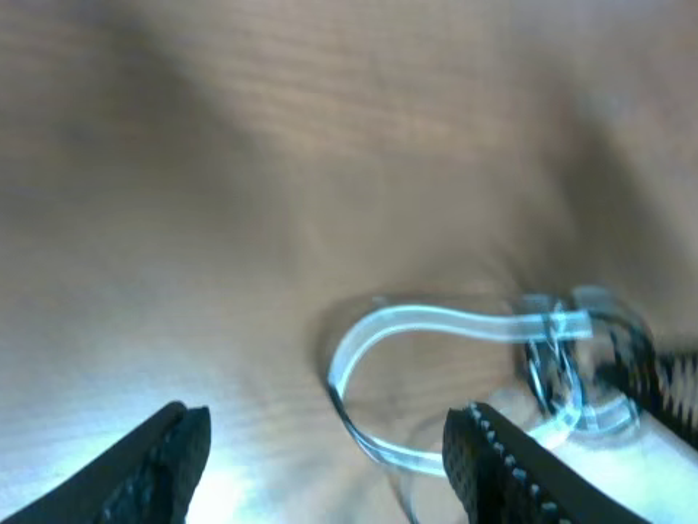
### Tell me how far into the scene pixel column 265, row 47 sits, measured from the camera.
approx. 27.3 centimeters

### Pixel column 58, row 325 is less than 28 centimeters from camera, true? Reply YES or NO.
YES

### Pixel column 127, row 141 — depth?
approx. 23.2 centimeters

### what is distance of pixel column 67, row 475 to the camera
approx. 20.7 centimeters

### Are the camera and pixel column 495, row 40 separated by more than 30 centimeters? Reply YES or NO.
YES

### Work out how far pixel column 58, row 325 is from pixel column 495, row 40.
approx. 35.4 centimeters

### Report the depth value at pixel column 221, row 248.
approx. 25.0 centimeters

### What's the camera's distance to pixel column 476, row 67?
approx. 35.6 centimeters

